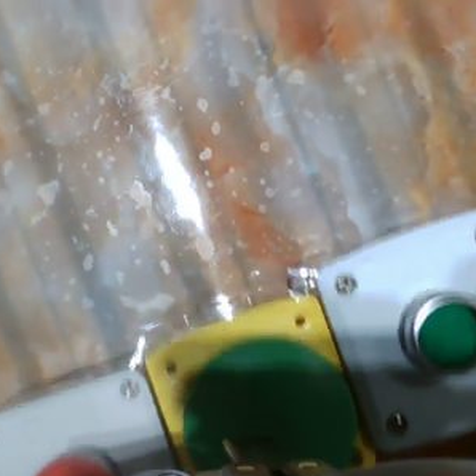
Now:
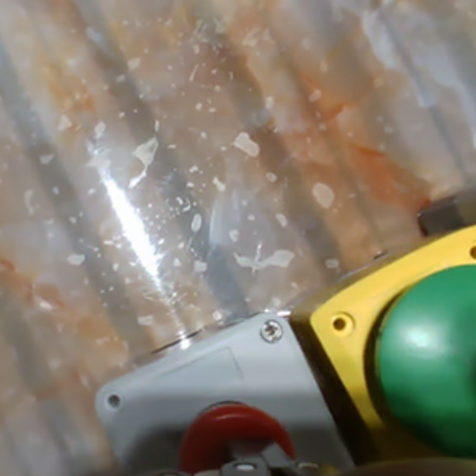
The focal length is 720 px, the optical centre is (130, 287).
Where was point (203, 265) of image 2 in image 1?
[91, 302]
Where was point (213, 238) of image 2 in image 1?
[102, 278]
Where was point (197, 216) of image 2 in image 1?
[89, 256]
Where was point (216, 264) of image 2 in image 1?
[102, 302]
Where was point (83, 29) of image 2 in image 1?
[0, 72]
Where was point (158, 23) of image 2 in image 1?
[69, 73]
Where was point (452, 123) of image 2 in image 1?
[330, 191]
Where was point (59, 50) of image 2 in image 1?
out of view
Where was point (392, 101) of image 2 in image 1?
[277, 165]
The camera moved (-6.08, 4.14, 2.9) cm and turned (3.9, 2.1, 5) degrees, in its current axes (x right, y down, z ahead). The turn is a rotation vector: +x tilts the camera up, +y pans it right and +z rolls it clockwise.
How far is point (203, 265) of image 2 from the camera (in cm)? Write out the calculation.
Match in image 1: (91, 302)
Lens distortion: small
Corrected for the turn = (91, 302) rotated by (-3.9, -2.1, -5) degrees = (68, 356)
Disparity in x = 68 - 203 = -135 px
Pixels from centre = 68 - 130 = -62 px
Depth = (focal length * move right - pixels from centre * move ahead) / disparity = (720 * (-6.08) - (-62) * 2.9) / (-135) = (-4377.6 - (-179.8)) / (-135) = -4197.8 / (-135) = 31.1 cm
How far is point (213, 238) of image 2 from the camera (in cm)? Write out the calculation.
Match in image 1: (102, 278)
Lens distortion: small
Corrected for the turn = (102, 278) rotated by (-3.9, -2.1, -5) degrees = (77, 331)
Disparity in x = 77 - 213 = -136 px
Pixels from centre = 77 - 130 = -53 px
Depth = (focal length * move right - pixels from centre * move ahead) / disparity = (720 * (-6.08) - (-53) * 2.9) / (-136) = (-4377.6 - (-153.7)) / (-136) = -4223.9 / (-136) = 31.1 cm
